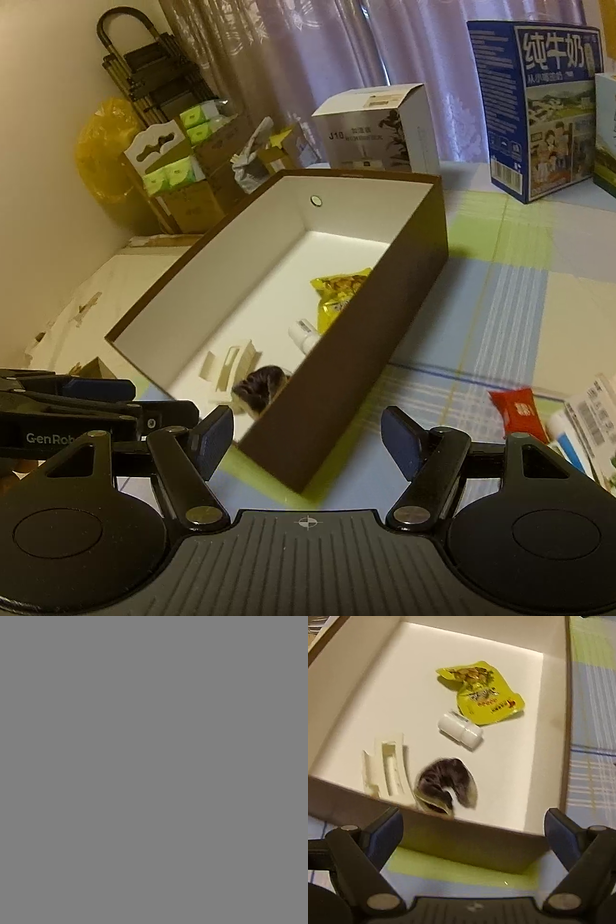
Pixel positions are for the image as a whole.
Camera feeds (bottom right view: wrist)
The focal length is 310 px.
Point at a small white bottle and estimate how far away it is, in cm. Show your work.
Location: (460, 730)
Endpoints: (441, 717), (480, 743)
Size in the image = √((480 − 441)² + (743 − 717)²) = 47 px
Real size ≈ 5.2 cm
Depth = focal length × real size ÷ size in the image = 310 × 5.2 ÷ 47 = 34.3 cm
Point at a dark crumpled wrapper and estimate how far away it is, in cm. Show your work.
Location: (445, 780)
Endpoints: (415, 801), (472, 776)
Size in the image = √((472 − 415)² + (801 − 776)²) = 62 px
Real size ≈ 6.0 cm
Depth = focal length × real size ÷ size in the image = 310 × 6.0 ÷ 62 = 30.0 cm
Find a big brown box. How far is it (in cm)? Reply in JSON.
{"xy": [567, 682], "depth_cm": 27.2}
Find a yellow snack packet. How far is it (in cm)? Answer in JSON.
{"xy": [483, 693], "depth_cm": 38.2}
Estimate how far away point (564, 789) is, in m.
0.209
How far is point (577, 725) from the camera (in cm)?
39.6
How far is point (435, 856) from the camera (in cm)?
27.3
